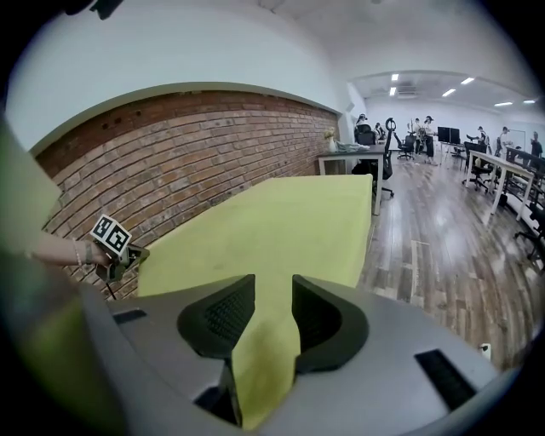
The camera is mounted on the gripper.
From where the picture was taken, point (371, 278) is about 77.5 cm away.
From the viewpoint of this photo, point (269, 124) is 101.8 cm away.
The range from the camera to point (292, 140) is 127.0 cm.
Point (314, 150) is at a depth of 163.3 cm.
Of the two, point (364, 277) and point (192, 163), the one nearest the camera is point (192, 163).
Taking depth into account, point (192, 163) and point (171, 169) are 12.3 cm apart.
The estimated depth of point (171, 169) from the camera is 57.7 cm.
